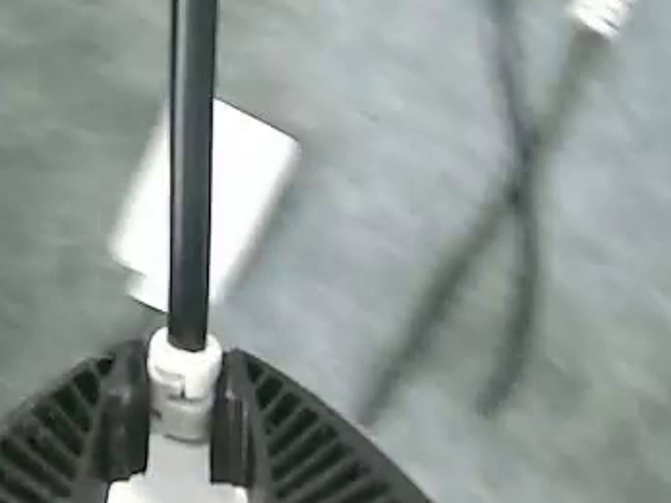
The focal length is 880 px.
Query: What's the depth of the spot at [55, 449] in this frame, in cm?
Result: Around 10.2cm
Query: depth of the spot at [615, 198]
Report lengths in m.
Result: Around 0.272m
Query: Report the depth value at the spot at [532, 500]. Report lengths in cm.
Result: Around 26.2cm
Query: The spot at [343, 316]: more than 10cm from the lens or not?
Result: Yep
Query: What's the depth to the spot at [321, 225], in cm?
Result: Around 26.0cm
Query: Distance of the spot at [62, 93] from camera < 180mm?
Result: Nope
